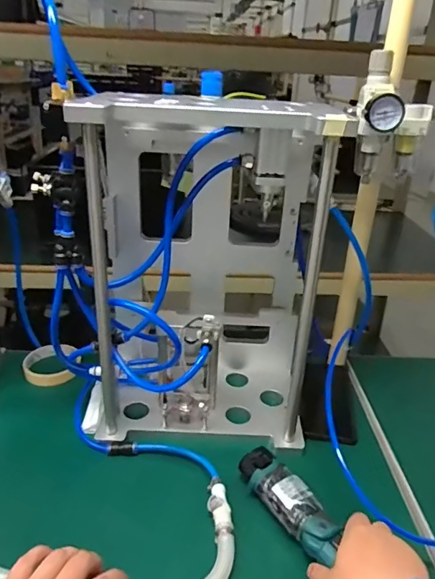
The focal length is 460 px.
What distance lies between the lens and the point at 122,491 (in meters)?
0.566

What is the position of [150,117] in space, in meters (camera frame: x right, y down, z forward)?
(-0.067, -0.173, 0.457)

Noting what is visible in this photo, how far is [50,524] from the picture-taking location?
1.802 ft

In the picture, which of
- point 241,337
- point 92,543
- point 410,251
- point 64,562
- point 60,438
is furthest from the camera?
point 410,251

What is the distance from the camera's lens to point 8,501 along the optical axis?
0.566m

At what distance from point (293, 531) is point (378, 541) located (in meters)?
0.093

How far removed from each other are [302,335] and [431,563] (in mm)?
265

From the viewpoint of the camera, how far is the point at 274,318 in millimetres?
667

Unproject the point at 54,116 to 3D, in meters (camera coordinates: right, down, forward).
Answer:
(-0.148, -0.158, 0.416)

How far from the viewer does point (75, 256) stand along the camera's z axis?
0.503m

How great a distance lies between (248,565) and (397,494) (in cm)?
20.5

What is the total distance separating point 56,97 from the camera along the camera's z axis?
423 mm

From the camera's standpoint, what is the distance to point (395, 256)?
5.820 ft

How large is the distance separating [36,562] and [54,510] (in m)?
0.154

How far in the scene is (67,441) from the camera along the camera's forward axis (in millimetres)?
599

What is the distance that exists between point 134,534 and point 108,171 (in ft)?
1.447

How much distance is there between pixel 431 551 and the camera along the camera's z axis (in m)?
0.486

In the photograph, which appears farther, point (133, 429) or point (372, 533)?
point (133, 429)

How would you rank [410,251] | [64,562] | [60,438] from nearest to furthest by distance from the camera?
[64,562]
[60,438]
[410,251]

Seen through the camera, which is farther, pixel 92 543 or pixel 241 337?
pixel 241 337

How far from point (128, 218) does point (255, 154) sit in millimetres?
204

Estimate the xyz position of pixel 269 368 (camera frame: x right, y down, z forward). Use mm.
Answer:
(82, 123, 722)

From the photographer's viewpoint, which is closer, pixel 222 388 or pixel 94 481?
pixel 94 481
